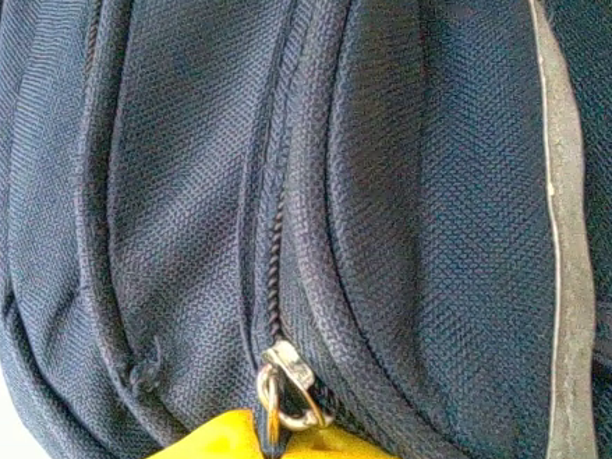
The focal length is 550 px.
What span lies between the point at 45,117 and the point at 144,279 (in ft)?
0.154

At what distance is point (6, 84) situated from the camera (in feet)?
0.426

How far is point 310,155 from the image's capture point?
84 mm

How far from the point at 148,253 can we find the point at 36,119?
0.046 m

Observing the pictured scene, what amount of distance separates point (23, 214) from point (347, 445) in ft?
0.272

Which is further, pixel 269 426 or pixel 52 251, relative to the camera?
pixel 52 251

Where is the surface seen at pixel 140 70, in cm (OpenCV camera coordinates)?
(-3.0, -2.9, 9.9)

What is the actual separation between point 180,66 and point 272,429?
2.60 inches

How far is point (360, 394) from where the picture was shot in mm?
79

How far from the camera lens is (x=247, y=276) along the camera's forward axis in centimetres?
9.2

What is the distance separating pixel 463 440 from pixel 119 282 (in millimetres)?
61

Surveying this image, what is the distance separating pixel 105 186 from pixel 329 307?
46 millimetres

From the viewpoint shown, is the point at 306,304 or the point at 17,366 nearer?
the point at 306,304

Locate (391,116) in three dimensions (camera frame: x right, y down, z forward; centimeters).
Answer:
(1.4, -1.9, 9.4)

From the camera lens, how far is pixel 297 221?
0.083 m

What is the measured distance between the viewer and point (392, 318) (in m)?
0.083

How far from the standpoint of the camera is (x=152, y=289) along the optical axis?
0.095m

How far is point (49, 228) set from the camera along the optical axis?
109 mm

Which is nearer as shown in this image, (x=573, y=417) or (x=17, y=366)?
(x=573, y=417)

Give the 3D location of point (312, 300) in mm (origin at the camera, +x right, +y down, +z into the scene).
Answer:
(1, 10, 81)

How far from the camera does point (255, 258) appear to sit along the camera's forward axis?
92 mm
